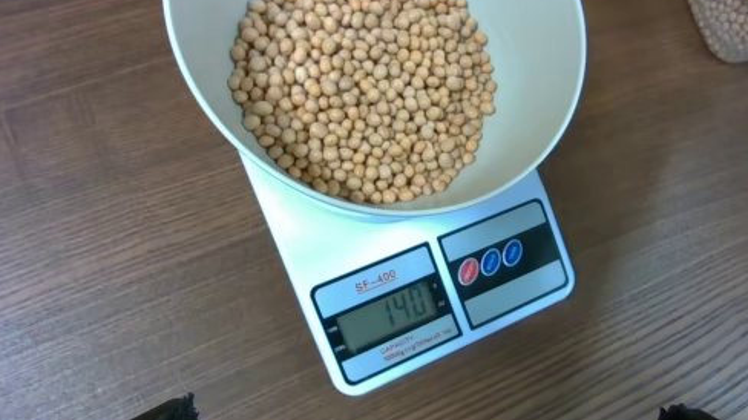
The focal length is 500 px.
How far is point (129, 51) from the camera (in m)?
0.27
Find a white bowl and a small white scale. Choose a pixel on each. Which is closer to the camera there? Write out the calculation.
White bowl: at (524, 8), depth ≈ 24.2 cm
Small white scale: at (413, 284), depth ≈ 26.9 cm
Comparison: 24.2 < 26.9
Closer to the camera: white bowl
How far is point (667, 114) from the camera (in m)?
0.35
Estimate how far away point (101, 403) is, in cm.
24.1
